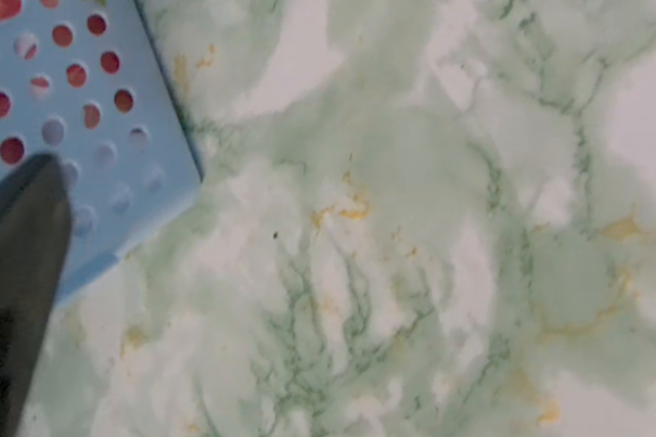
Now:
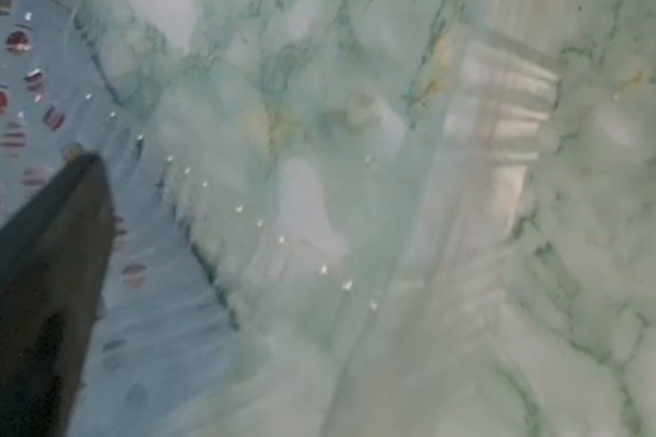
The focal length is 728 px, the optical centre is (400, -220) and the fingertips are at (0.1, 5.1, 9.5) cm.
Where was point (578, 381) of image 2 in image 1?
[541, 134]
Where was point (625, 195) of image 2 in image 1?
out of view
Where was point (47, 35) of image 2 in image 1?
out of view
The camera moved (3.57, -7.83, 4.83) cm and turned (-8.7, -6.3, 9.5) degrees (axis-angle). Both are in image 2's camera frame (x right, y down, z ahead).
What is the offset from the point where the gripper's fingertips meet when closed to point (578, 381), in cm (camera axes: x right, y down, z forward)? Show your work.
Same point in image 1: (541, 134)
Lens distortion: small
Without the rotation = (541, 134) rotated by (8.7, 6.3, -9.5) degrees = (662, -18)
Disparity in y = -18 − 381 = -399 px
Pixels from centre = -18 − (-220) = 202 px
Depth = (focal length × move down − pixels from centre × move ahead) / disparity = (728 × (-7.83) − 202 × 4.83) / (-399) = (-5700.24 − 975.66) / (-399) = -6675.9 / (-399) = 16.7 cm
Right of the camera ≈ 4.0 cm
Down from the camera ≈ 12.9 cm
Offset = (right, down, depth) − fingertips = (4.0, 12.9, 16.7) − (0.1, 5.1, 9.5) = (3.9, 7.8, 7.2) cm
Between the fingers? no
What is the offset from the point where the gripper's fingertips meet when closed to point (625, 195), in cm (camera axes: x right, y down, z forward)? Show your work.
Same point in image 1: out of view, so can't triangulate
Depth ≈ 15.3 cm
Right of the camera ≈ 4.7 cm
Down from the camera ≈ 8.2 cm
Offset = (right, down, depth) − fingertips = (4.7, 8.2, 15.3) − (0.1, 5.1, 9.5) = (4.6, 3.1, 5.8) cm
Between the fingers? no
